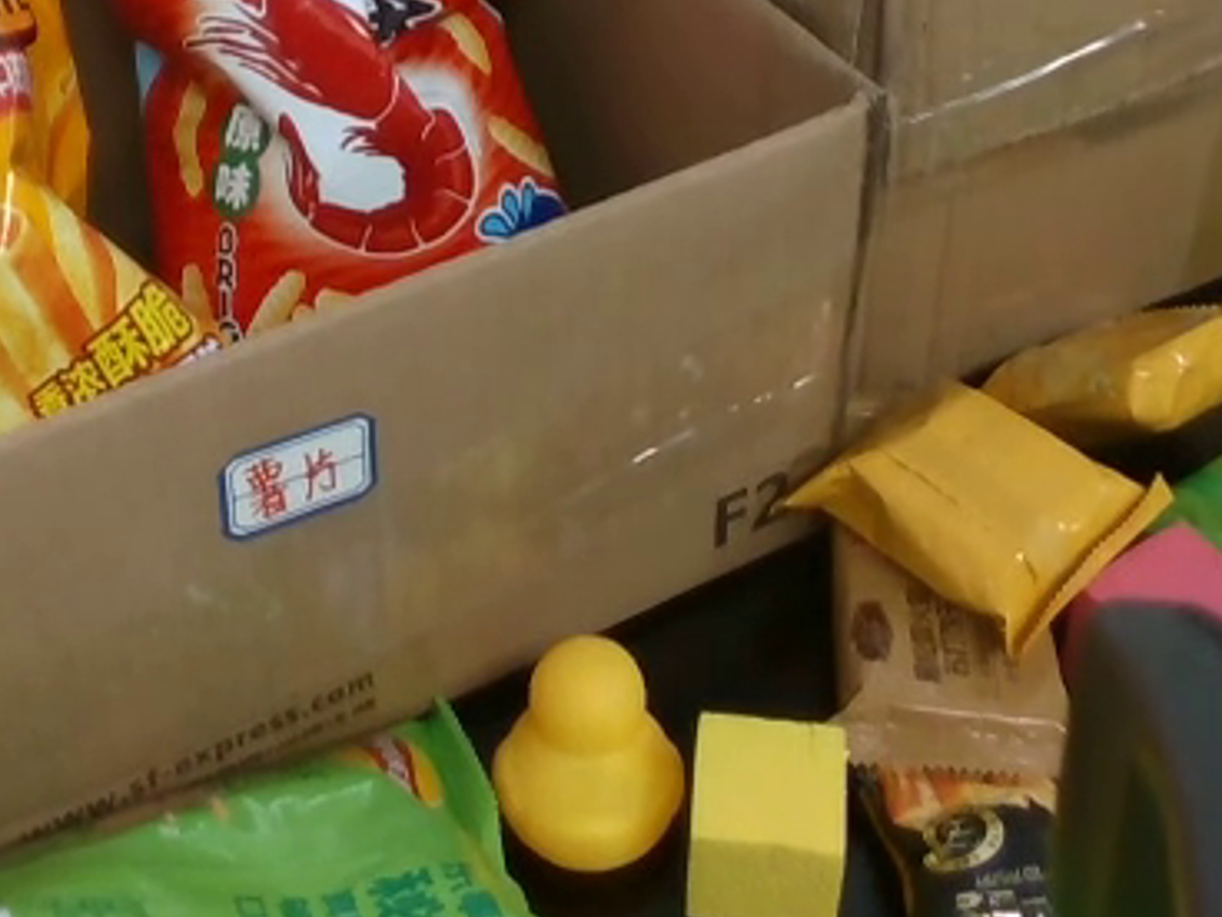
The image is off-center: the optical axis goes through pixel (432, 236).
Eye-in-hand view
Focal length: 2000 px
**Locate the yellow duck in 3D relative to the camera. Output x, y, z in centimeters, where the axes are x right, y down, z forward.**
(3.9, 13.5, 50.5)

